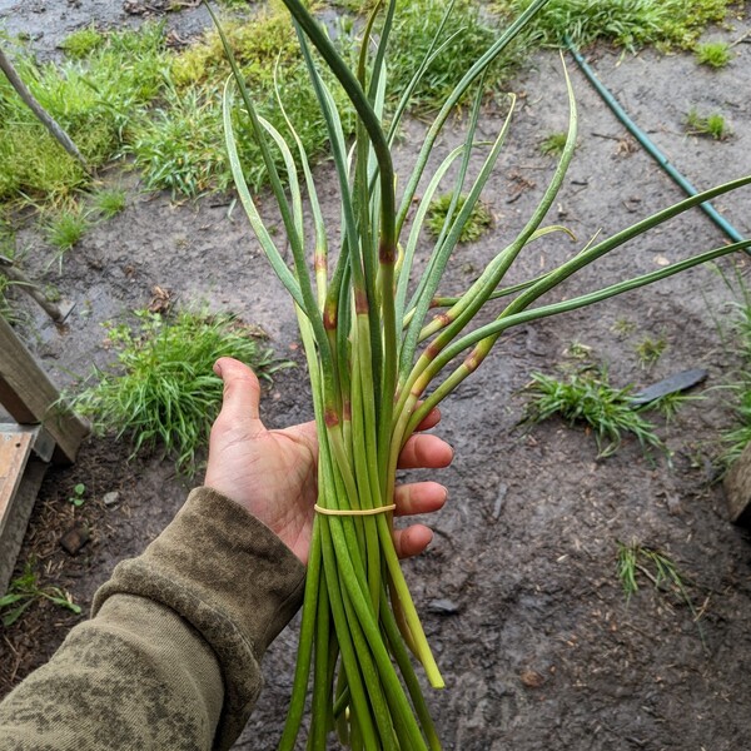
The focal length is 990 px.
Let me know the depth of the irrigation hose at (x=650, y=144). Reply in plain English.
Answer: Somewhere near 2.3 meters.
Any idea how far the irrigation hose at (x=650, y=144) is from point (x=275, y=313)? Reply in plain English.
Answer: Roughly 1.0 meters in a straight line.
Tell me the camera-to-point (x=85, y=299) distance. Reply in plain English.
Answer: It's roughly 2.2 meters from the lens.
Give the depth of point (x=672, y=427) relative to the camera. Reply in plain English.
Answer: 1.9 meters from the camera.
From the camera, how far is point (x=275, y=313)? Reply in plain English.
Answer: It's about 2.2 meters away.
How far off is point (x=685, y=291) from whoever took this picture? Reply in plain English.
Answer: Roughly 2.1 meters.
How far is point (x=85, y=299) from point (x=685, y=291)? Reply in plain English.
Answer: Roughly 1.3 meters.
